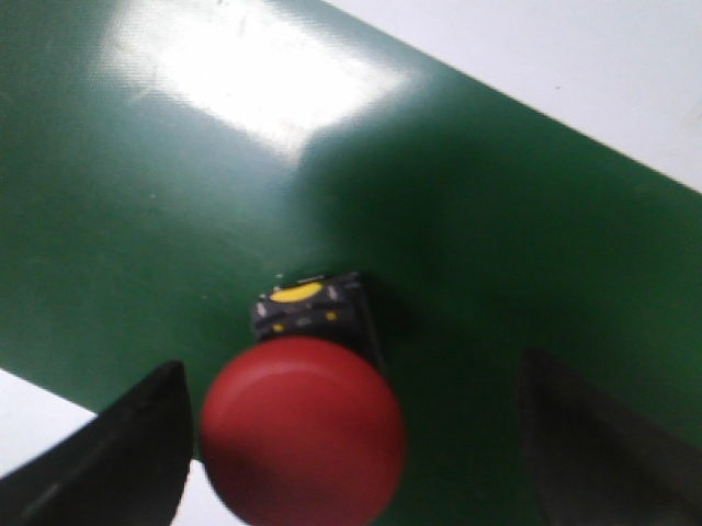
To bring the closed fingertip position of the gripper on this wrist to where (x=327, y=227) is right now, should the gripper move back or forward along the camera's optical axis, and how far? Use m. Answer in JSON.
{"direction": "forward", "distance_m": 0.044}

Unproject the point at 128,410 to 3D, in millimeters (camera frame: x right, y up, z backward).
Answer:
(-36, -27, -91)

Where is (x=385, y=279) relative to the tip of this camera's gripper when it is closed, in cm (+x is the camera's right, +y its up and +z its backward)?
(0.9, 2.3, -4.6)

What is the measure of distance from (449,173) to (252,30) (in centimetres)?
6.9

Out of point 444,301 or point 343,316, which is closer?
point 343,316

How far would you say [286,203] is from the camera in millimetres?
160

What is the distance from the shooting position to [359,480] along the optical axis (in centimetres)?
9.7

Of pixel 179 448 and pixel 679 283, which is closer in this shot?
pixel 179 448

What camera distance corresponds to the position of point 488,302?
16.3cm

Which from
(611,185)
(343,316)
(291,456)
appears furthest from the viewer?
(611,185)

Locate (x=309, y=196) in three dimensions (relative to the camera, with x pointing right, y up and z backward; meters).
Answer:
(-0.011, 0.016, -0.160)

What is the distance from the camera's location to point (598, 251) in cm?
15.9

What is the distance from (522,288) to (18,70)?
0.529ft

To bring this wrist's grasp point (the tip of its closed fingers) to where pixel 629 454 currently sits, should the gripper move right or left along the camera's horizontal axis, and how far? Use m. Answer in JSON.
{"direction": "right", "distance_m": 0.035}

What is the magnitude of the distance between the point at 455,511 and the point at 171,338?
10.5cm

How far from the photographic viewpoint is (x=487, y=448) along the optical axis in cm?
16.9

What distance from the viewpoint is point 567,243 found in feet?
0.52

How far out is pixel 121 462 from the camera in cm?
8.2

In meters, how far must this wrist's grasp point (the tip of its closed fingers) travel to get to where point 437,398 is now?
0.06

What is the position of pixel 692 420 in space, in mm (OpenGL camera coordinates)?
(105, -52, -166)

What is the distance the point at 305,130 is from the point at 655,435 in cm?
11.4

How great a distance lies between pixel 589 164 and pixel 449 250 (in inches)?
1.80

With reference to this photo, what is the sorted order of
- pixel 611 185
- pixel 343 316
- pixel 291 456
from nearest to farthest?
pixel 291 456 → pixel 343 316 → pixel 611 185

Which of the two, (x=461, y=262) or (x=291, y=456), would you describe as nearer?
(x=291, y=456)

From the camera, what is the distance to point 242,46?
0.506 ft

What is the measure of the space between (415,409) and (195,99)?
114 millimetres

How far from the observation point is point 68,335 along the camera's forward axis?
168 millimetres
